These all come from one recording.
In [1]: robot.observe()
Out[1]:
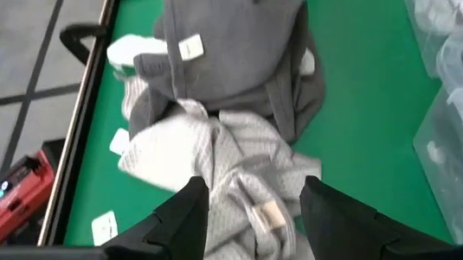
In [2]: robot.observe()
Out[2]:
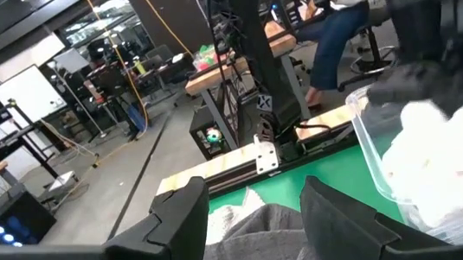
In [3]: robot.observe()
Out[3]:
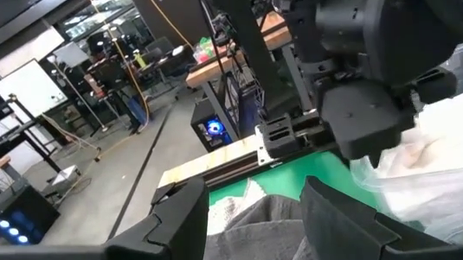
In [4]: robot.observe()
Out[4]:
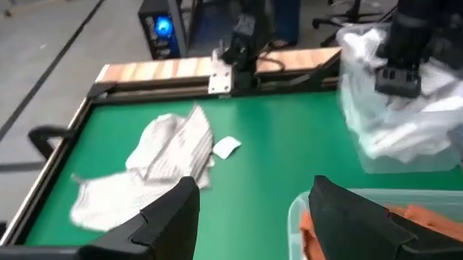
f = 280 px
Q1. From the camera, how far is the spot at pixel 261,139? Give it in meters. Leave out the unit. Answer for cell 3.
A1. 0.718

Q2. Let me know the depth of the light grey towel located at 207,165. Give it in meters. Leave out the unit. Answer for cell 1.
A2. 0.320

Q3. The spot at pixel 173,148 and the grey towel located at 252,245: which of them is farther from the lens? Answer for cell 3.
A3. spot at pixel 173,148

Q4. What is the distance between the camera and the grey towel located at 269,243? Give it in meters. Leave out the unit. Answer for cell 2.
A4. 0.312

